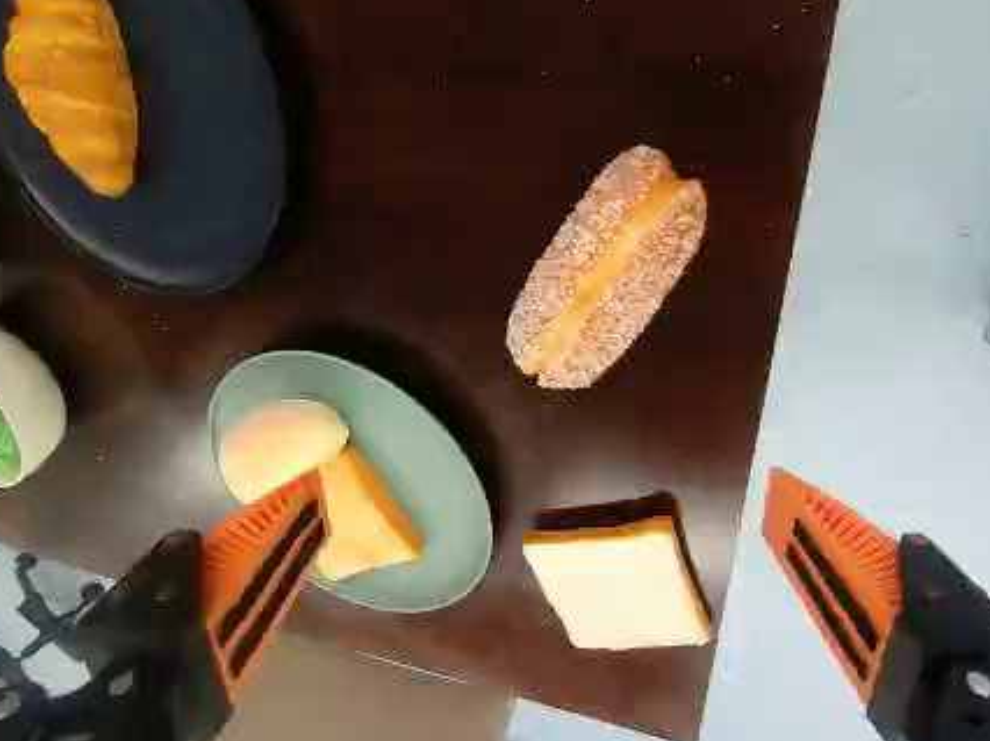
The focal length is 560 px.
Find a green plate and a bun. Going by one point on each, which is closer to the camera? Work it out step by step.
Green plate: pixel (407, 444), depth ≈ 40.7 cm
Bun: pixel (623, 247), depth ≈ 24.7 cm
Comparison: 24.7 < 40.7
Closer: bun
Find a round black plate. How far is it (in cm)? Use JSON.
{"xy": [189, 228], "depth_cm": 37.4}
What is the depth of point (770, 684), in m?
1.44
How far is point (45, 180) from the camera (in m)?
0.38
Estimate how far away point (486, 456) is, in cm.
39.9
